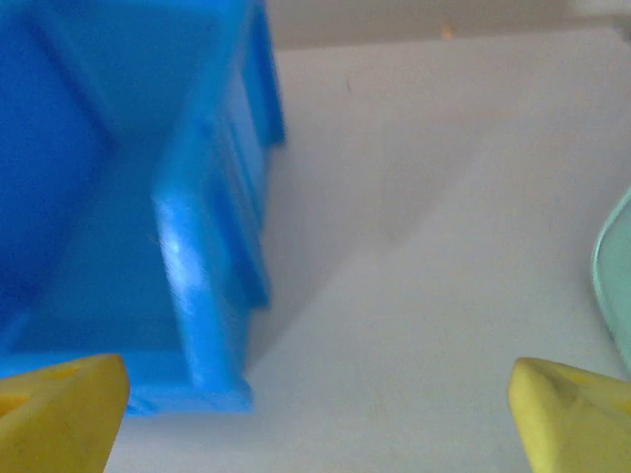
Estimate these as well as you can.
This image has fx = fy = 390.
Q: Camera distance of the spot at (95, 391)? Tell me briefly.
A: Looks like 82 mm.
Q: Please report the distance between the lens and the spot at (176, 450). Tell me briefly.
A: Close to 169 mm.
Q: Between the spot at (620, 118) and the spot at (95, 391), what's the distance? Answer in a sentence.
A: It comes to 350 mm.
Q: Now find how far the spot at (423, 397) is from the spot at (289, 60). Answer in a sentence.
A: The distance is about 324 mm.
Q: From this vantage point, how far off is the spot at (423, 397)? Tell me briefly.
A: Depth: 172 mm.
